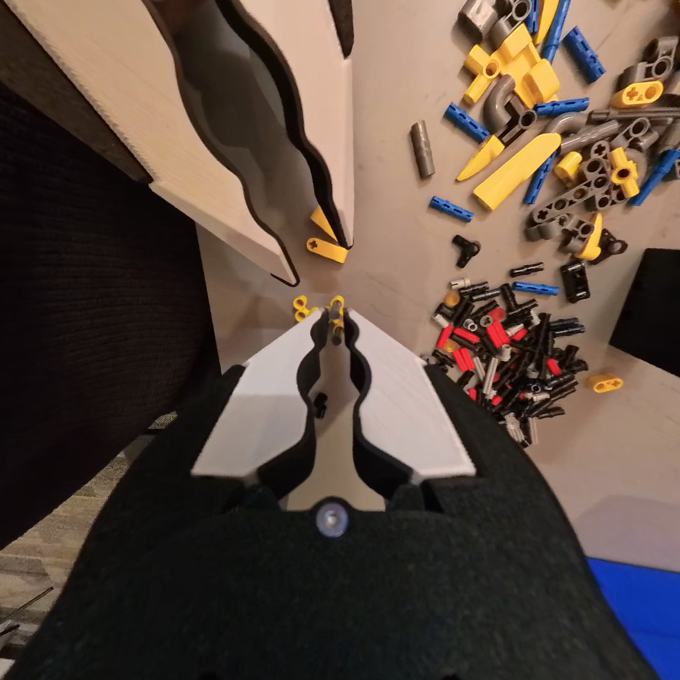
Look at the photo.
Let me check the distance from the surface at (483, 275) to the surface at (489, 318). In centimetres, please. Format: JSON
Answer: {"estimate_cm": 2.6}
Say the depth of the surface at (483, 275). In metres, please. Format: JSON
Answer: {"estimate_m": 0.167}
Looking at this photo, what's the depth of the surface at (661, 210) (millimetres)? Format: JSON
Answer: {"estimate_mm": 147}
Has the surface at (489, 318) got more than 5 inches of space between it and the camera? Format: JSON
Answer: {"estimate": true}
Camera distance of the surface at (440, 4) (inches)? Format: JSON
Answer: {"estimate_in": 5.0}
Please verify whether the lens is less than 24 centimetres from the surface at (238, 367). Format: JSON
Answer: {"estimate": true}
